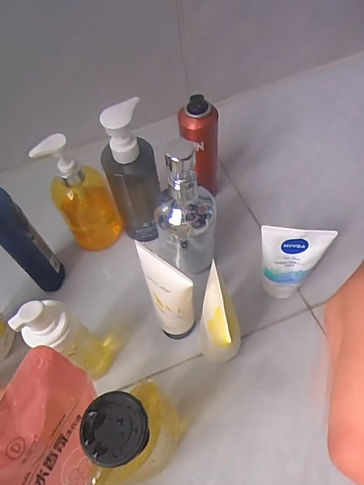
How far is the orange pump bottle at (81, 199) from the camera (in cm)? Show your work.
Opposite edges: (47, 136), (112, 245)
Real size: about 16.2 cm
Size in pixels = sqrt((112 - 47)^2 + (245 - 136)^2) = 127 px
Focal length: about 380 px
Distance from the camera = focal length * real size / size in pixels = 380 * 16.2 / 127 = 48.5 cm
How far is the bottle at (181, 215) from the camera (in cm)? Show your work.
Opposite edges: (190, 142), (181, 271)
Real size: about 14.7 cm
Size in pixels = sqrt((190 - 181)^2 + (271 - 142)^2) = 129 px
Distance from the camera = focal length * real size / size in pixels = 380 * 14.7 / 129 = 43.3 cm
